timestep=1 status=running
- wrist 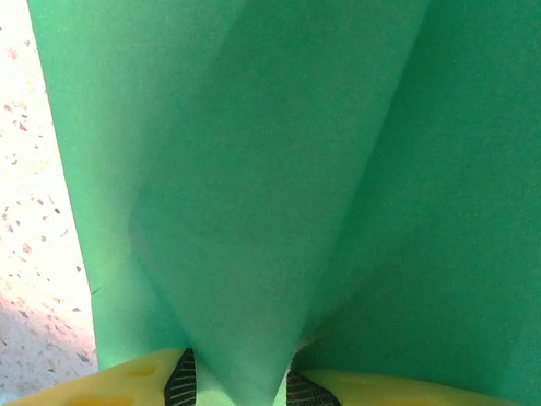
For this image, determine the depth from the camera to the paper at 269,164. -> approximately 73mm
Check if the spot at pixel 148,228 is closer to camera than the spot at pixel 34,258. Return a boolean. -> true
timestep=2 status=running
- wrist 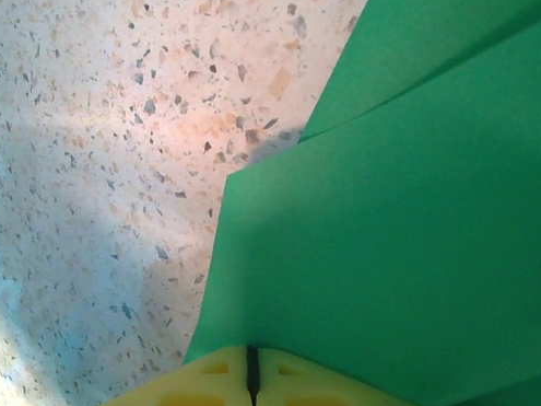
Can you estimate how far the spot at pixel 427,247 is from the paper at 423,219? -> approximately 5mm
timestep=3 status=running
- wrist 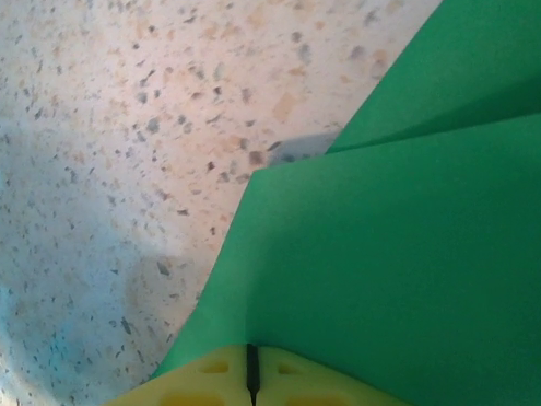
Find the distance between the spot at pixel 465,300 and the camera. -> approximately 65mm
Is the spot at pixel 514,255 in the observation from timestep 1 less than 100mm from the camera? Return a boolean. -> true
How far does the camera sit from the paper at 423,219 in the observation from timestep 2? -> approximately 67mm
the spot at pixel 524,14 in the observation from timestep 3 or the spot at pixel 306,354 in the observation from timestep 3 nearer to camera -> the spot at pixel 524,14 in the observation from timestep 3
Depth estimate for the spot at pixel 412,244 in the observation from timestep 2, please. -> approximately 68mm
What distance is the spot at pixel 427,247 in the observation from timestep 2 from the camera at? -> approximately 67mm
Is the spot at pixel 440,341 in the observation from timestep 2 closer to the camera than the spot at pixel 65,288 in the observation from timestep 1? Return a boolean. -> true
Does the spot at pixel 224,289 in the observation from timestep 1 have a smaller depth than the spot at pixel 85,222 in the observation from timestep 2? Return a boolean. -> true
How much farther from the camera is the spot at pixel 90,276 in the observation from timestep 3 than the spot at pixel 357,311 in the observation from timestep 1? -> 47mm
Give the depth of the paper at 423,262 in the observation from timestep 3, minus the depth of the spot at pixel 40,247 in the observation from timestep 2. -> -72mm
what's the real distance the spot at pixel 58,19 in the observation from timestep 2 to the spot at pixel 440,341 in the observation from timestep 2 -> approximately 115mm
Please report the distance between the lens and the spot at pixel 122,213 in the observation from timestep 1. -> approximately 90mm
